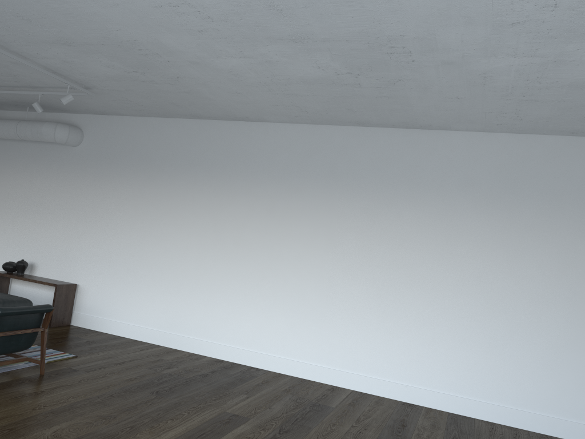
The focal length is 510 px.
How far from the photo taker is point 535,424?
5.39 metres

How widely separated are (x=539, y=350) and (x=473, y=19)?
3.76m

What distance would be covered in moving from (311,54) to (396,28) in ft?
2.93

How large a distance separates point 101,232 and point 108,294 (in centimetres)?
93

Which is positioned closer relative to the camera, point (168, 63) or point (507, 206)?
point (168, 63)

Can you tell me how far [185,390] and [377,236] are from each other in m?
2.81

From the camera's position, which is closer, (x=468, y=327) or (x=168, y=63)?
(x=168, y=63)

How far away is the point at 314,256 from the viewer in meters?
6.43

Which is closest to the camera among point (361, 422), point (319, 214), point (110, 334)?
point (361, 422)

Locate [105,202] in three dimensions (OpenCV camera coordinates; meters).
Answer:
(-2.81, -0.25, 7.62)

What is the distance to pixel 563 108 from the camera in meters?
4.76

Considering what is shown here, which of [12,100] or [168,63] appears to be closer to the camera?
[168,63]

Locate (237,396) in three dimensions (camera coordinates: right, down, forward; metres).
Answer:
(-0.56, 1.82, 5.19)

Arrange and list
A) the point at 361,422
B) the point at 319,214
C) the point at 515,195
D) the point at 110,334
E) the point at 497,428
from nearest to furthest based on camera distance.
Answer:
the point at 361,422
the point at 497,428
the point at 515,195
the point at 319,214
the point at 110,334

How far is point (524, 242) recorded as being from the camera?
563 centimetres

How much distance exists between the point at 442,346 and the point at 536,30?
3.66 metres

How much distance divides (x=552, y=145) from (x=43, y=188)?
23.9 ft

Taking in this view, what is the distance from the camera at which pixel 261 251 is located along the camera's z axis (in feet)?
21.9

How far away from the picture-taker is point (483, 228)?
5785 mm

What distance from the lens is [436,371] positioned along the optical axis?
580cm

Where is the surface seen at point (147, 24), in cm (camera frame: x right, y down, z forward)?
(-119, -159, 415)

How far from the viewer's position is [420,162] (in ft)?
20.0

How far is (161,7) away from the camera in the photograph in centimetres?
379
